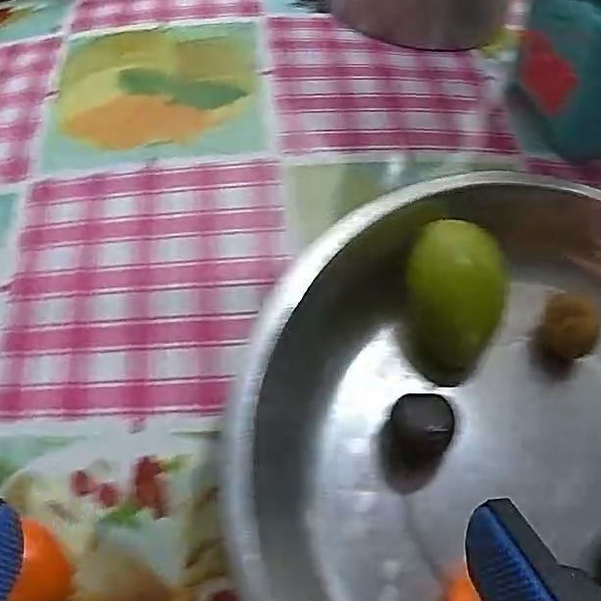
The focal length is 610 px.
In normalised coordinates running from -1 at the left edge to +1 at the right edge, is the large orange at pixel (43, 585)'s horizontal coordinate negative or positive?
negative
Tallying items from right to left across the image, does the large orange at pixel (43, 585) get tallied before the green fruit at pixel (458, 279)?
no
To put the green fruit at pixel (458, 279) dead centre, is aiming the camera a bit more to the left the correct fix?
no
